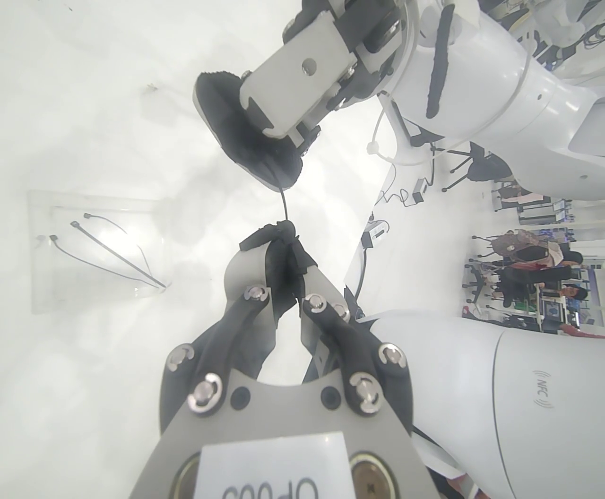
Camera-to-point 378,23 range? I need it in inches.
3.4 in
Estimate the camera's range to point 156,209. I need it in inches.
9.4 in
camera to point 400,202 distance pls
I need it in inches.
84.9 in
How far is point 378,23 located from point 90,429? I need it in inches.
14.2 in
